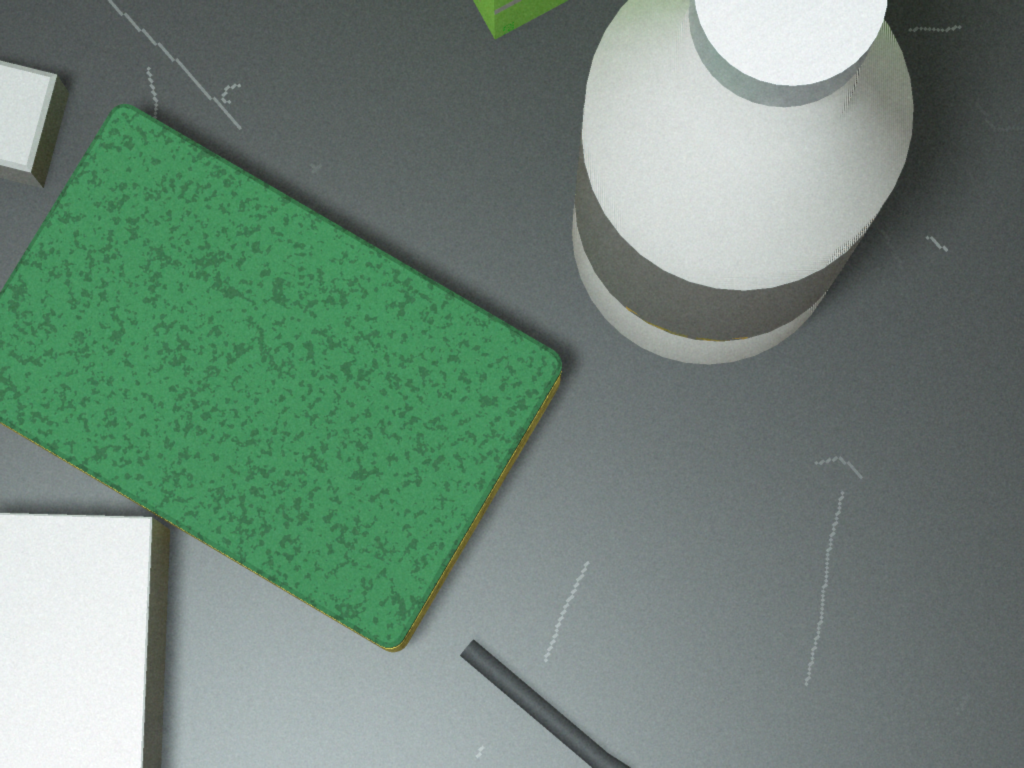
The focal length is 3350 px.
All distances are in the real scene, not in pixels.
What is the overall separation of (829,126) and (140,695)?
216 millimetres

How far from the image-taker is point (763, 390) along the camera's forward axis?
74.4 cm

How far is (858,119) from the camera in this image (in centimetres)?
57.9

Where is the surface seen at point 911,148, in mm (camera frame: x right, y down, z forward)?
(90, -53, 751)

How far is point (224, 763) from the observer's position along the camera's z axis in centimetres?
73.5

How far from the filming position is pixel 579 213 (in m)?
0.69

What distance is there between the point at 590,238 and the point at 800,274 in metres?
0.07

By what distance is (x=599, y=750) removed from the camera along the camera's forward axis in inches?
28.77

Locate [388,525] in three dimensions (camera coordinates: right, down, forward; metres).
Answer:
(-0.026, 0.030, 0.709)

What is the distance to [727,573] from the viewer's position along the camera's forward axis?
739 millimetres

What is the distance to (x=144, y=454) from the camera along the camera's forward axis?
711mm

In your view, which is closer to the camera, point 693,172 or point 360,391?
point 693,172

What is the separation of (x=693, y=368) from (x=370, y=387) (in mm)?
78

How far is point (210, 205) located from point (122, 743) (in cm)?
11.6

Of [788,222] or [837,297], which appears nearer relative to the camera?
[788,222]

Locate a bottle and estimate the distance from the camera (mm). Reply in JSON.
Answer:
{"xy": [733, 165], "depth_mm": 575}

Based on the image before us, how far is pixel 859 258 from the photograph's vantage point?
2.453 ft
